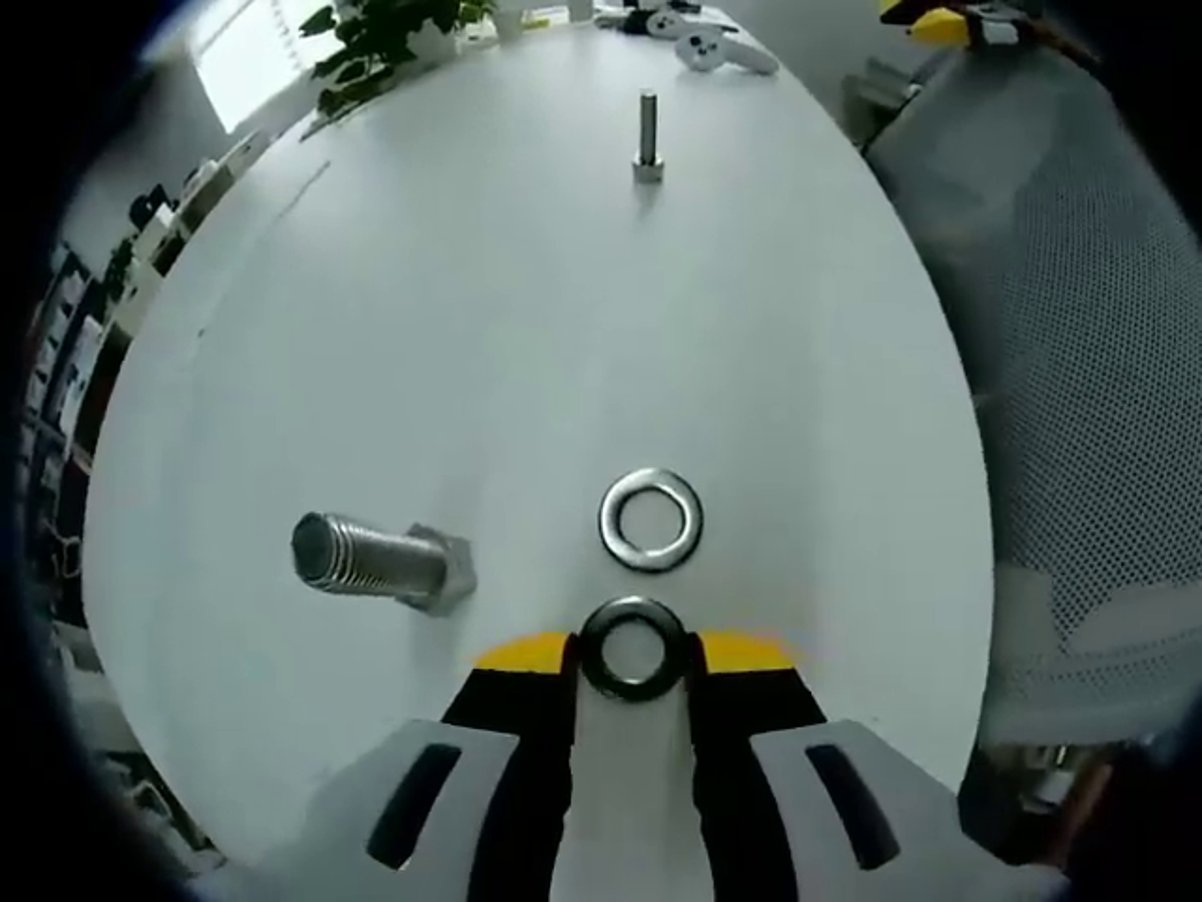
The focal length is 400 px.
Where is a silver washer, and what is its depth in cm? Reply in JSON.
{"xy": [645, 480], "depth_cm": 14.2}
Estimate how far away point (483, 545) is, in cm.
13.6
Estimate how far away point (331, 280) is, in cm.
18.8
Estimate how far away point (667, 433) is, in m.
0.15
